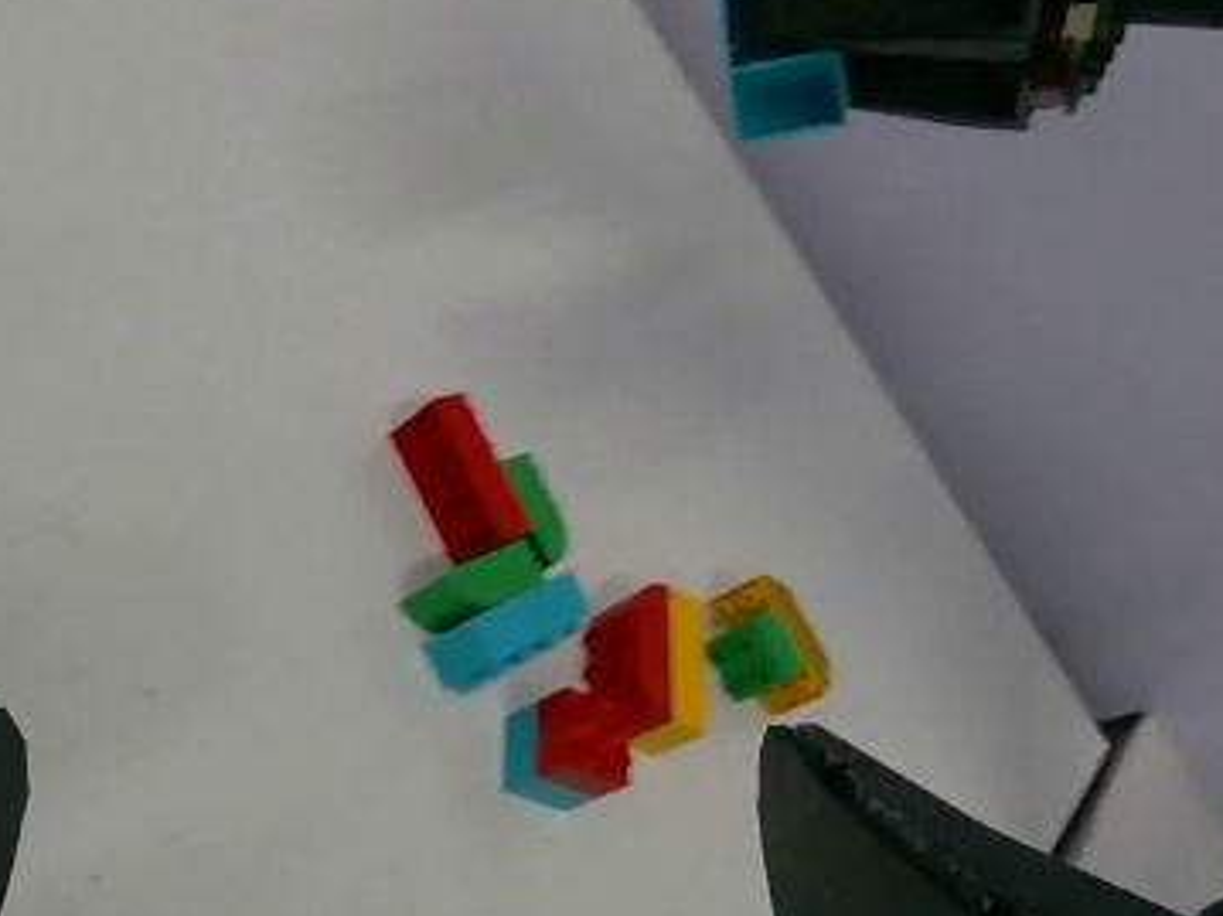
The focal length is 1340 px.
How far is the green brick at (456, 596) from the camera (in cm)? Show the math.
Real size ~ 5.5 cm
Opposite edges: (411, 619), (536, 556)
Size in pixels = sqrt((536 - 411)**2 + (619 - 556)**2) = 140 px
Depth = focal length * real size / size in pixels = 1340 * 5.5 / 140 = 52.6 cm
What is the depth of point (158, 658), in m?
0.44
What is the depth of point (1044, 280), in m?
0.78
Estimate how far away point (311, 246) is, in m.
0.56
